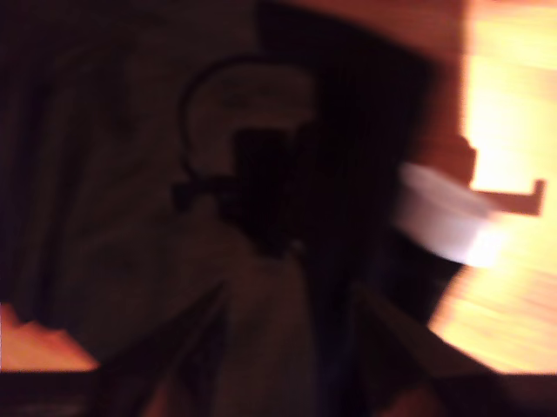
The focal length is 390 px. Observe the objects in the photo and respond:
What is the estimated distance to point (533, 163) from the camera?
0.198m

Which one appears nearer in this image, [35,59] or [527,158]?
[527,158]

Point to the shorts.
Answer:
(113,201)

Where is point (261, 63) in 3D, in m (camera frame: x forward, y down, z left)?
(0.229, -0.084, 0.013)

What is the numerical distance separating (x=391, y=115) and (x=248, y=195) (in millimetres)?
99

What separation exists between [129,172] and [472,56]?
221 millimetres

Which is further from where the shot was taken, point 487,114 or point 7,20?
point 7,20

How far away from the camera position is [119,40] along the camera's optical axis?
0.253m

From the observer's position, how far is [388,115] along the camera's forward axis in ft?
0.695

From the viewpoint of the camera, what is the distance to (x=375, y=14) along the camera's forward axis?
204 mm

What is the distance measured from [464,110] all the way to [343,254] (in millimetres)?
102

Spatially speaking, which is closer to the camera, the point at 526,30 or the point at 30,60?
the point at 526,30

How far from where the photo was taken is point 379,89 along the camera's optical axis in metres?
0.210

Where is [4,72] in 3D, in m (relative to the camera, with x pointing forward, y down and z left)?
(0.286, -0.099, 0.201)

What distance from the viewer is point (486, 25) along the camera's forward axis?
0.623ft

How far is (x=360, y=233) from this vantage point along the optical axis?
23.3cm

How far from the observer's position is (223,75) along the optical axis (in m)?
0.239

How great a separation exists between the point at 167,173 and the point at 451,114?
0.178 m
